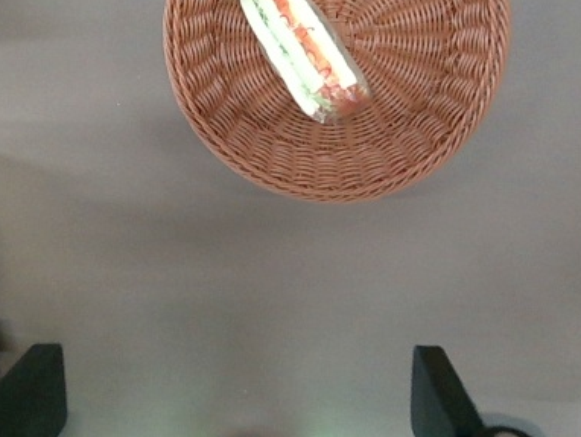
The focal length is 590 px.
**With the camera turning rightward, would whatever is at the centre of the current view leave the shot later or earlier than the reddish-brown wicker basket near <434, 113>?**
earlier

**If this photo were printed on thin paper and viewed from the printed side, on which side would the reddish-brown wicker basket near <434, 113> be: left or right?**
right

